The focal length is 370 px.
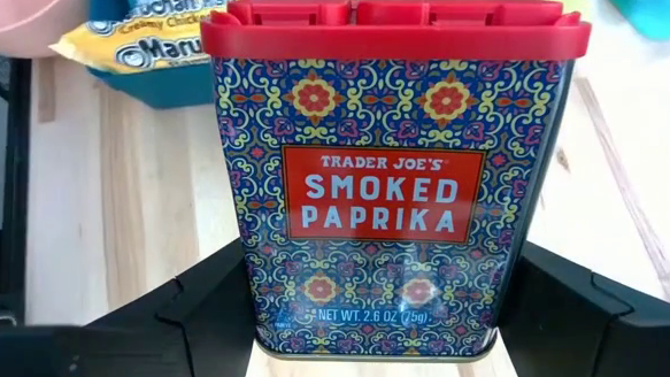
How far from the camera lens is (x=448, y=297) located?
0.082 meters

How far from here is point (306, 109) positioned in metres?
0.063

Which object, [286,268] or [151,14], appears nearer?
[286,268]

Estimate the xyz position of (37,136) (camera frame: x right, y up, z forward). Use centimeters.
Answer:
(-26.6, 4.7, 33.6)

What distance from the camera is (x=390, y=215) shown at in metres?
0.074

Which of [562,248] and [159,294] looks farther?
[562,248]

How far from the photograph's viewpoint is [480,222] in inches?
2.88

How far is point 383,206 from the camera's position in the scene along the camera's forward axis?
7.3 centimetres

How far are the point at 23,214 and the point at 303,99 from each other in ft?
1.194

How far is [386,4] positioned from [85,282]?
13.12 inches

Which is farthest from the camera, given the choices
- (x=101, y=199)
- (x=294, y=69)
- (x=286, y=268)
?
(x=101, y=199)

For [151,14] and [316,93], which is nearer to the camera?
[316,93]

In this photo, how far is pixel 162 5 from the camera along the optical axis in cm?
22.5

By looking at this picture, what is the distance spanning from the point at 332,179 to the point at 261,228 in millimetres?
18

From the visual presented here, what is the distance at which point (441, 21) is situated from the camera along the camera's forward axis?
6.1 cm

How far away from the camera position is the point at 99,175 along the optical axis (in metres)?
0.323

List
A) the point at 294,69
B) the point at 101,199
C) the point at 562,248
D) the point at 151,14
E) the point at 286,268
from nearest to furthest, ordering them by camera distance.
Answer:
the point at 294,69
the point at 286,268
the point at 151,14
the point at 562,248
the point at 101,199

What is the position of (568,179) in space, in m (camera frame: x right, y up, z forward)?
(0.190, 0.007, 0.298)

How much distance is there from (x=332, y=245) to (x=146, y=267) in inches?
10.73

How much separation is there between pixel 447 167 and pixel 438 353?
50 millimetres

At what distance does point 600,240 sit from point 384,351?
0.902 ft

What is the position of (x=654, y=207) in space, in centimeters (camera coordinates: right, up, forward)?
(25.4, -1.5, 28.8)

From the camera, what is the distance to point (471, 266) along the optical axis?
78 mm
